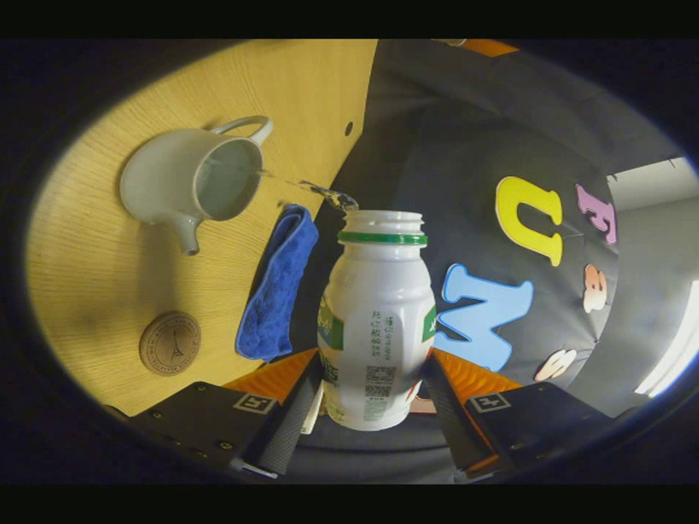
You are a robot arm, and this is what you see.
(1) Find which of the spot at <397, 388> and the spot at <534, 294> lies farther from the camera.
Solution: I think the spot at <534, 294>.
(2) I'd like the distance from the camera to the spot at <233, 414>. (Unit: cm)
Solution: Looks like 5.9 cm.
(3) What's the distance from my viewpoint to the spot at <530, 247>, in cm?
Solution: Somewhere near 52.5 cm.
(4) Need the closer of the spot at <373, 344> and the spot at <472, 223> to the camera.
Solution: Closer: the spot at <373, 344>
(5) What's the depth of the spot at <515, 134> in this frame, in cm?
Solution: Estimated at 53.8 cm.
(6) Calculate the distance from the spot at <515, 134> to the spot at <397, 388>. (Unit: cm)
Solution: Around 87.9 cm.
